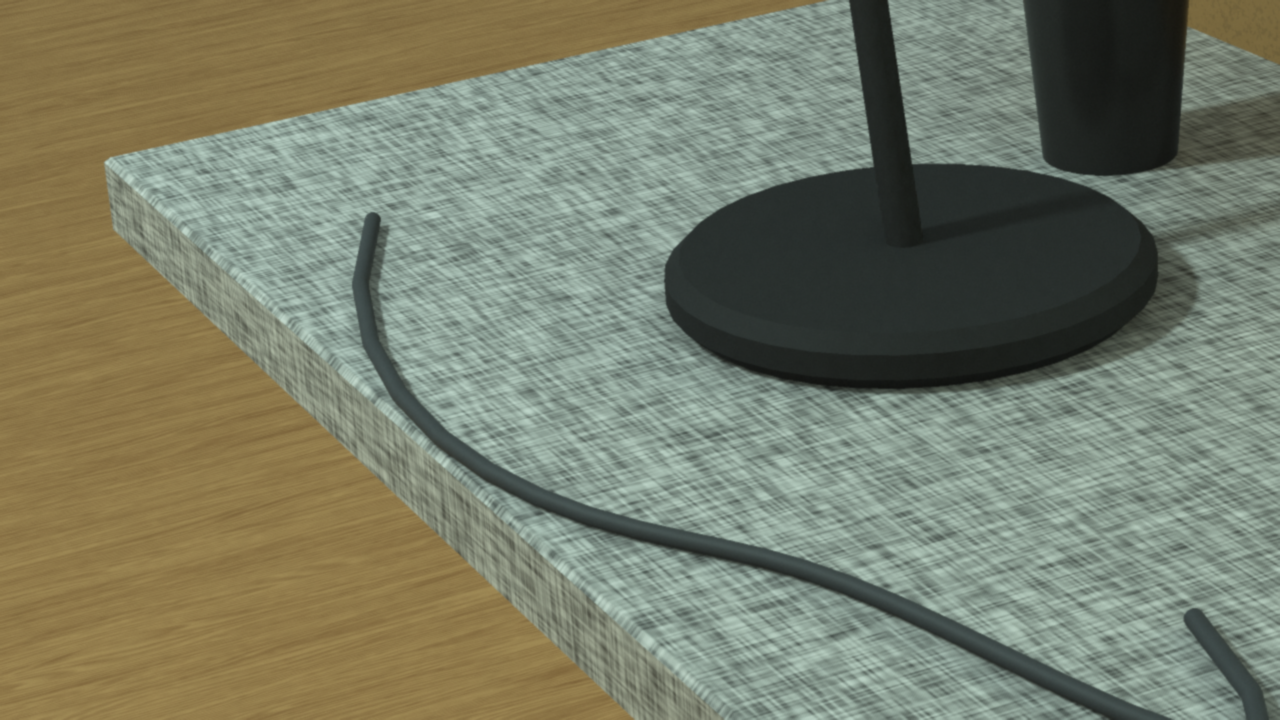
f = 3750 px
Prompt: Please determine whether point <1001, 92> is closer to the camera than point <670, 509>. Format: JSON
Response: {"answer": false}

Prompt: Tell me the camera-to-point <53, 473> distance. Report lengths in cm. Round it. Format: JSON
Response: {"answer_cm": 287}

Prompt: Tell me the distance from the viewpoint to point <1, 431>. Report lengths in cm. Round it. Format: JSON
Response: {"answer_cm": 295}

